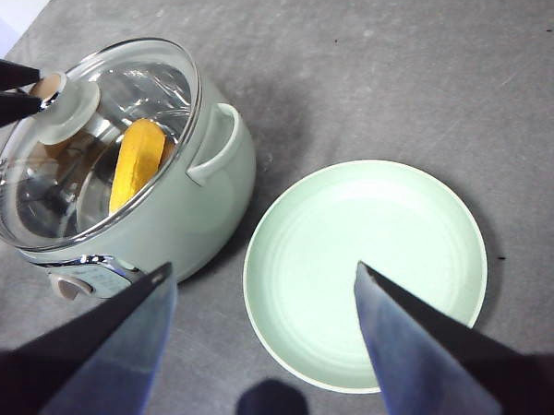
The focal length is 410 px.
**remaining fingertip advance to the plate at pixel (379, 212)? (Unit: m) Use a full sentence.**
Ignoring sideways offset, the plate at pixel (379, 212) is ahead of the fingertips along the approach axis by 0.235 meters.

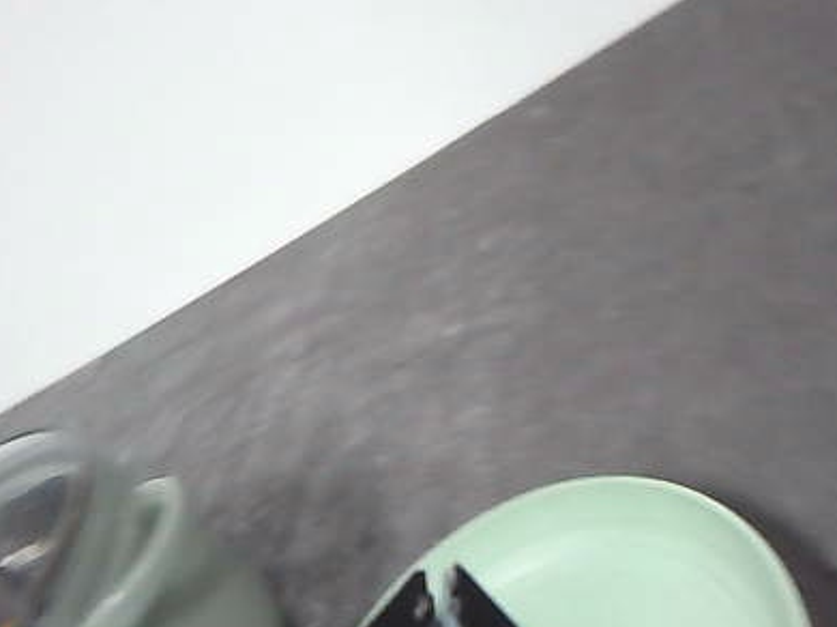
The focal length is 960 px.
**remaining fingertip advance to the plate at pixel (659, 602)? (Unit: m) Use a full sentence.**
Ignoring sideways offset, the plate at pixel (659, 602) is ahead of the fingertips along the approach axis by 0.184 meters.

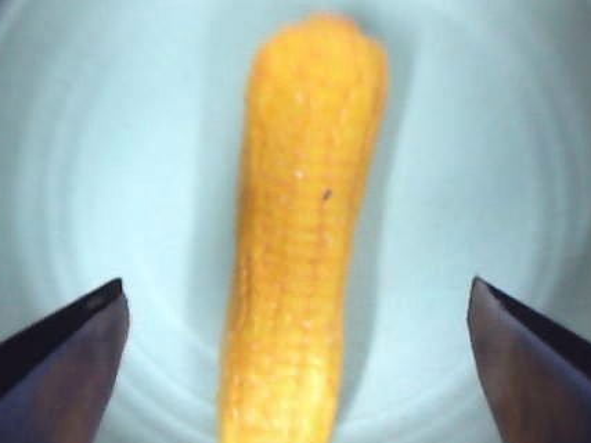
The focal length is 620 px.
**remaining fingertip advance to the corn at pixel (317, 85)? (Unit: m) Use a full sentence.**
Ignoring sideways offset, the corn at pixel (317, 85) is ahead of the fingertips along the approach axis by 0.044 meters.

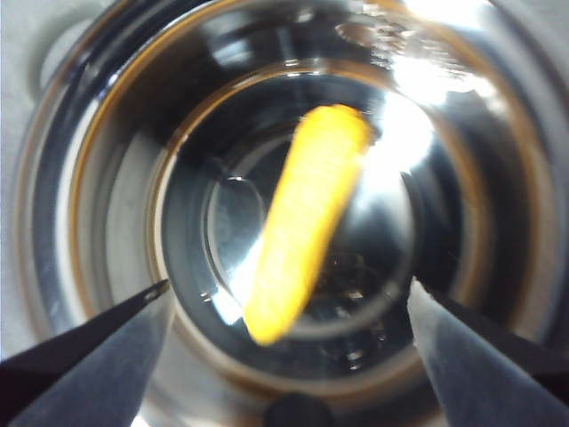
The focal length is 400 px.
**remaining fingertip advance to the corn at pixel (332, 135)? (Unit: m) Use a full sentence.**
Ignoring sideways offset, the corn at pixel (332, 135) is ahead of the fingertips along the approach axis by 0.091 meters.

